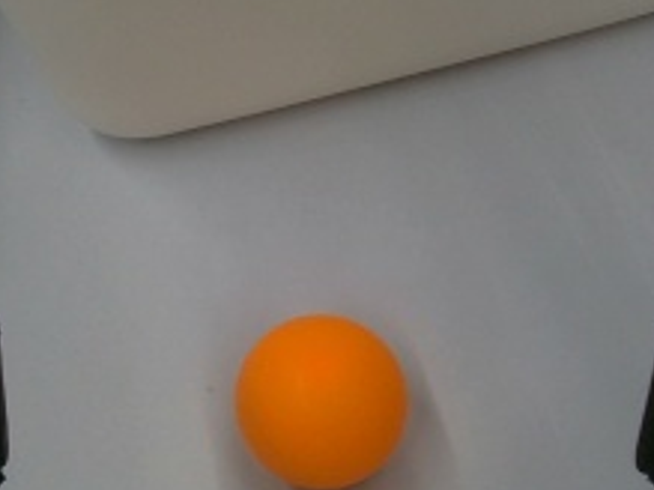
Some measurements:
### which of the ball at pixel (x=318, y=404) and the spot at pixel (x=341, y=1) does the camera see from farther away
spot at pixel (x=341, y=1)

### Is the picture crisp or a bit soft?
A bit soft and grainy

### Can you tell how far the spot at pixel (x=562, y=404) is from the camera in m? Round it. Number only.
0.17

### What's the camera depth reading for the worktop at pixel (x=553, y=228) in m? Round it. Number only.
0.20

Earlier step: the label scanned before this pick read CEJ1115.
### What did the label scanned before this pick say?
CEJ1115

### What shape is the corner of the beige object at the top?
Rounded

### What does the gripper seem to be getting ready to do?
Probably pick up the orange ball

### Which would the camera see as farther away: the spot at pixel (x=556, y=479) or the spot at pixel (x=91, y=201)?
spot at pixel (x=91, y=201)

